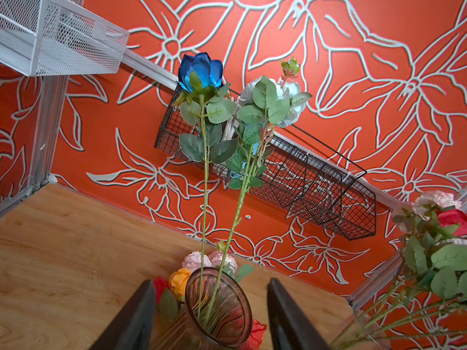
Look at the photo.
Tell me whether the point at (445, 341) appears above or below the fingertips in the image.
below

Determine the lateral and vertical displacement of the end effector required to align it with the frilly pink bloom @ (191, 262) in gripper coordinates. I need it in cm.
4.0 cm to the left; 32.7 cm down

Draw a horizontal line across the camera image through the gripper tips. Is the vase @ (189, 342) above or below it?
below

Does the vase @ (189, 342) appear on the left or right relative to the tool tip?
left

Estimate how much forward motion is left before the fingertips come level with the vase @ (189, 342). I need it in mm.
82 mm

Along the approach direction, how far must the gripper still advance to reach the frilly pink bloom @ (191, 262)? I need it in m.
0.300 m

